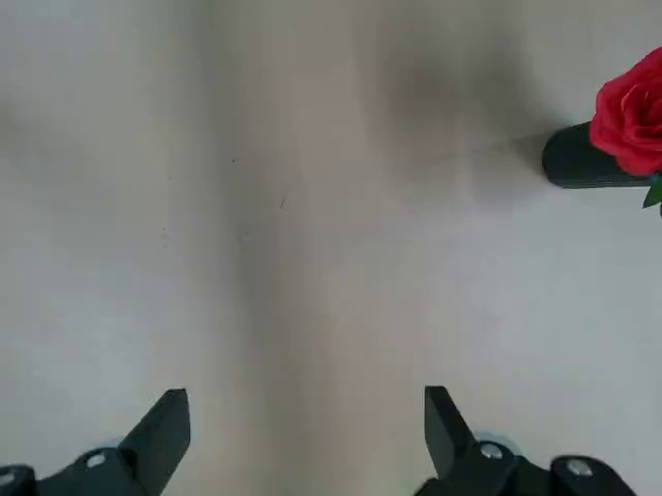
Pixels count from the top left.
The surface at x=552, y=451 — depth (centimetres)? Return JSON. Answer: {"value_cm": 68.0}
distance from camera to the surface at x=623, y=40 (centimetres)? Return JSON. Answer: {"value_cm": 59.7}
Estimate how far from the lens the surface at x=2, y=196 is. Use centimetres. Return JSON. Answer: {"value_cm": 62.3}
Depth reading at the surface at x=393, y=377 (centimetres)? Return JSON. Answer: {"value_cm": 66.3}
Looking at this photo, what's the depth of the surface at x=294, y=75 (centimetres)? Return JSON. Answer: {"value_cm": 60.1}
What's the depth of the surface at x=403, y=292 in this frame (centimetres)? Return JSON. Answer: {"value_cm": 64.5}
